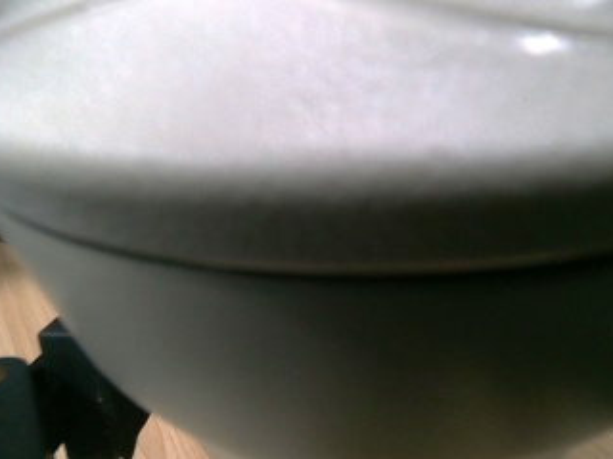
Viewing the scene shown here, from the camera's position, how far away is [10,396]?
0.062 meters

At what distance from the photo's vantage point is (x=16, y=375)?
0.066 m

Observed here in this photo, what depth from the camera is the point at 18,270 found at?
1.026 feet

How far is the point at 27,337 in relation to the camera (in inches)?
10.29

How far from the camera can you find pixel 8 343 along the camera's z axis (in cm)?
25.9
